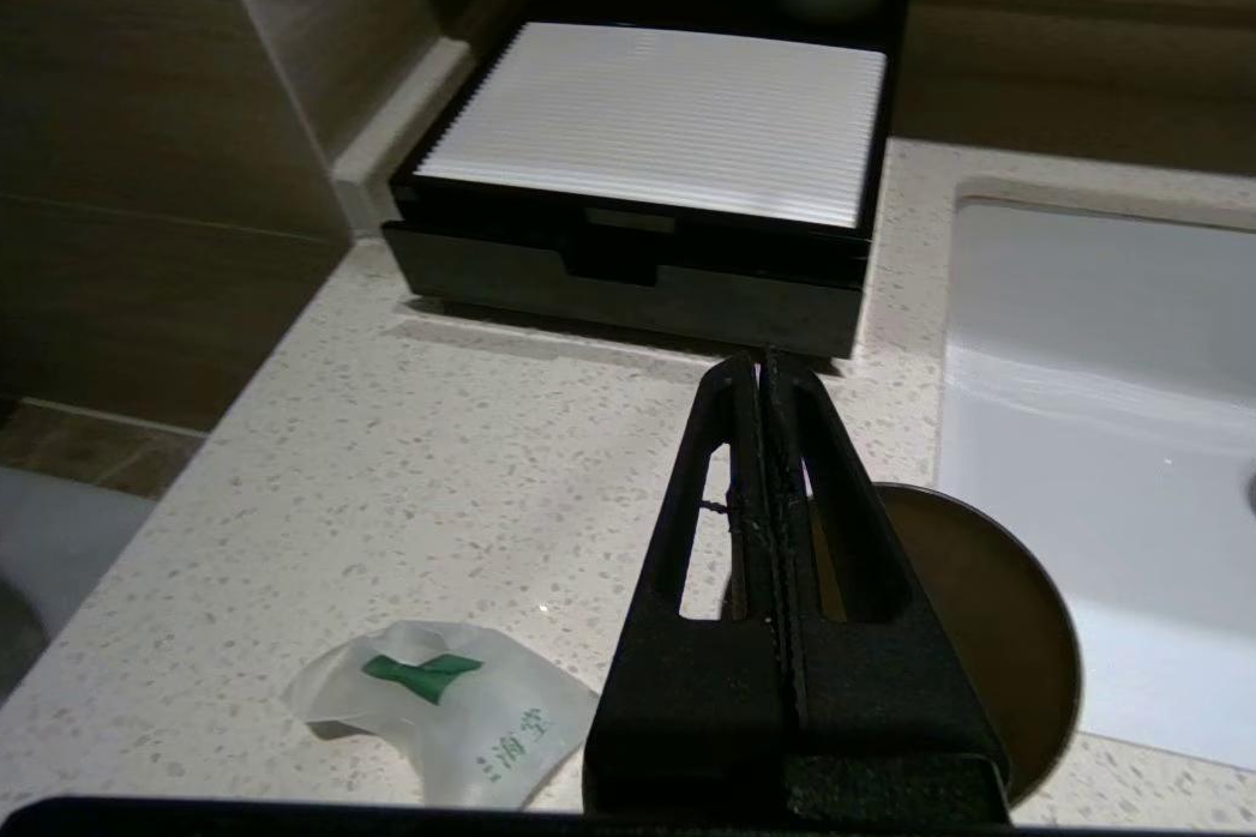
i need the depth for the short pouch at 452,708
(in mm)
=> 246
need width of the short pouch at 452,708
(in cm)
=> 5.0
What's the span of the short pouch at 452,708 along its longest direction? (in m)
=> 0.081
